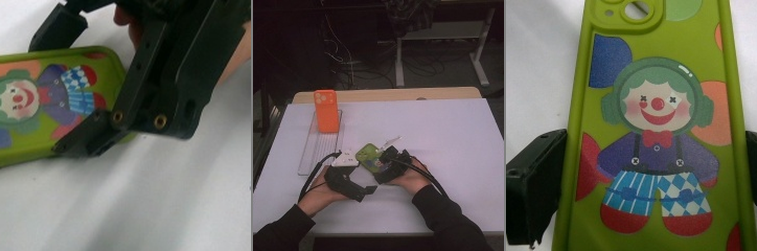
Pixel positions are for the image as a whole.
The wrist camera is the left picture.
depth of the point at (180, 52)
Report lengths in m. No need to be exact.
0.11 meters.
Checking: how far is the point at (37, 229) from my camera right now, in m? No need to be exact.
I'd say 0.13 meters.
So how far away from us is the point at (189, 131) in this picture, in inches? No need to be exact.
Its depth is about 5 inches.
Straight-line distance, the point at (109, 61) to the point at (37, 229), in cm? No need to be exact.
roughly 12 centimeters
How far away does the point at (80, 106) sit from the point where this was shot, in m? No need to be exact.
Somewhere near 0.16 meters.
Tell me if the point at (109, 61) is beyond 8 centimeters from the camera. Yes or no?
yes
